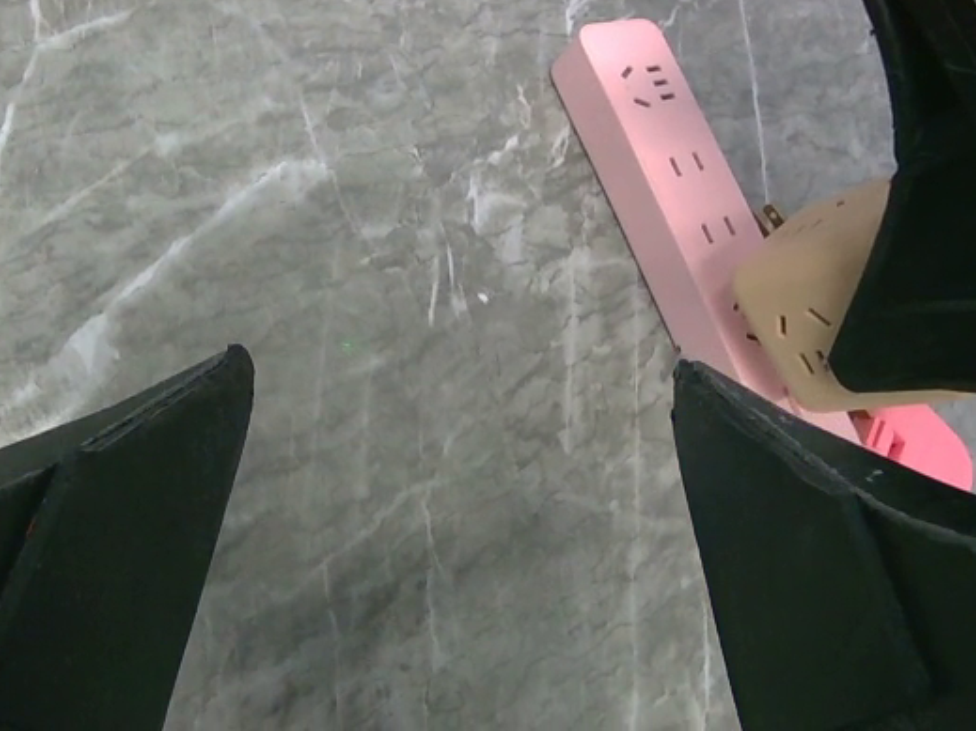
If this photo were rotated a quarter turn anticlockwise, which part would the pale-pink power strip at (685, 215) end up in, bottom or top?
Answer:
top
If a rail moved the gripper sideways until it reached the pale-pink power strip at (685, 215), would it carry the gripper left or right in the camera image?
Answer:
right
